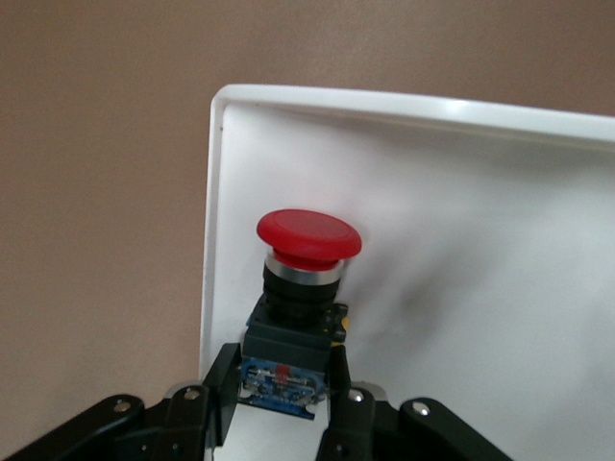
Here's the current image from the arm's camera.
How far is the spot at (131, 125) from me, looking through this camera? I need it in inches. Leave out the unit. 12.0
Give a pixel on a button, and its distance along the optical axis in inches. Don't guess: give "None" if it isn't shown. (307, 241), 5.1 inches
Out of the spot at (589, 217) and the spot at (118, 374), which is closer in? spot at (589, 217)
